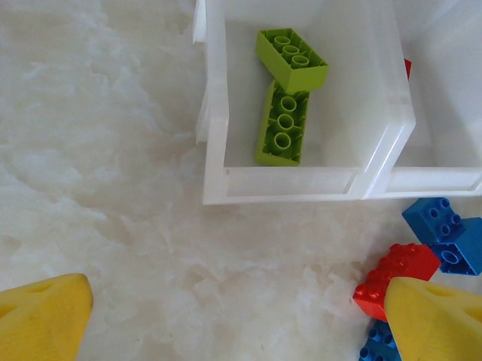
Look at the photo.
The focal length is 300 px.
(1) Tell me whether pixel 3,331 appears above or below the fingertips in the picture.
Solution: Below.
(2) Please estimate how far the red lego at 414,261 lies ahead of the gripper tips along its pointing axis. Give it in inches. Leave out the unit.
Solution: 4.1
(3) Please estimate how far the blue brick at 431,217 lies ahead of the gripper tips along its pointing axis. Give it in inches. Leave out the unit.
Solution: 5.4
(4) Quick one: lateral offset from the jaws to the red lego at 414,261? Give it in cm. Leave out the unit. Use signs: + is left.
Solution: -13.3
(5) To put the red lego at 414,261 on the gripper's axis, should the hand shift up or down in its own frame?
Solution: down
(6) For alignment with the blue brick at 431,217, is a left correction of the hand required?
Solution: No.
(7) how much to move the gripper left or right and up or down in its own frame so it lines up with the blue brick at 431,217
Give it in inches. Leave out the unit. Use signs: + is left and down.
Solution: -6.3, 2.4
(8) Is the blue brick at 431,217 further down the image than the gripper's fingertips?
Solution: No.
